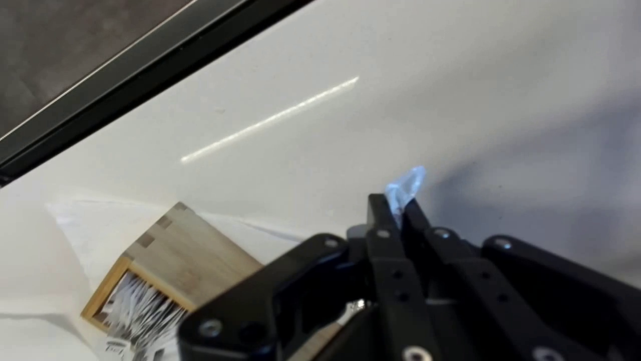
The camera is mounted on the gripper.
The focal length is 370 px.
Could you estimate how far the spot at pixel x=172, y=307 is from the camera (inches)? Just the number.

9.1

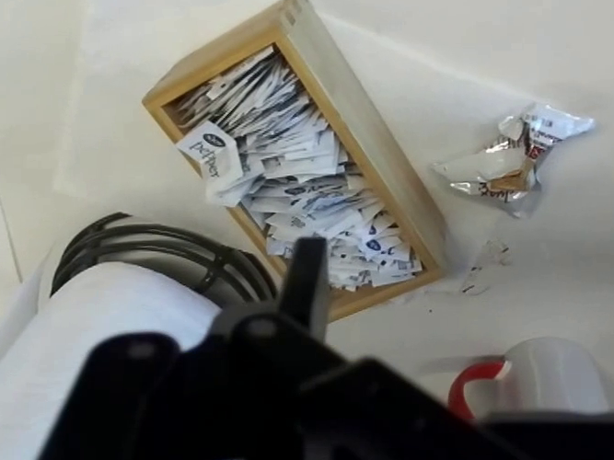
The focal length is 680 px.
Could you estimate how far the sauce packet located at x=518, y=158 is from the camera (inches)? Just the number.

15.0

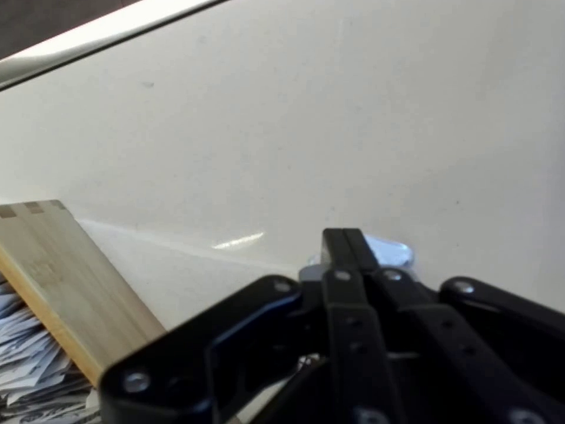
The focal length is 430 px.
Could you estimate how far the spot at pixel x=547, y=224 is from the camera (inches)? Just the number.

8.4

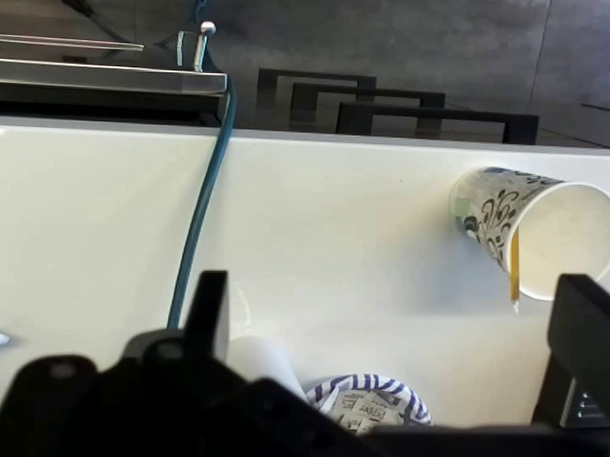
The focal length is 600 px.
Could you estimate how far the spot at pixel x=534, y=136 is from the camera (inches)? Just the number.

25.4

